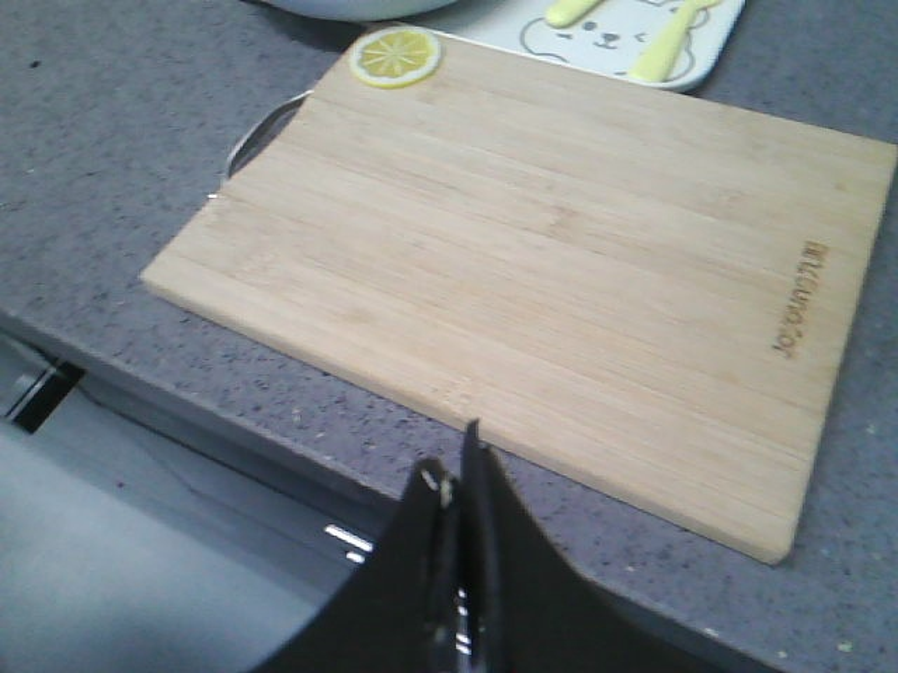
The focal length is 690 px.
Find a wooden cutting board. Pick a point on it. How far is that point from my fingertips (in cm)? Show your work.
Where the fingertips would meet: at (462, 509), depth ≈ 11.7 cm
Wooden cutting board: at (609, 269), depth ≈ 34.0 cm
Forward = object depth - fingertip depth = 34.0 - 11.7 = 22.3 cm
Right of the fingertips ≈ 7.8 cm
Down from the fingertips ≈ -5.7 cm
Distance = √(forward² + right² + down²) = √(22.3² + 7.8² + (-5.7)²) = 24.3 cm
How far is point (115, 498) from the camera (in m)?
1.23
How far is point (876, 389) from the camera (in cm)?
31.2
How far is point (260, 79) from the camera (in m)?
0.47
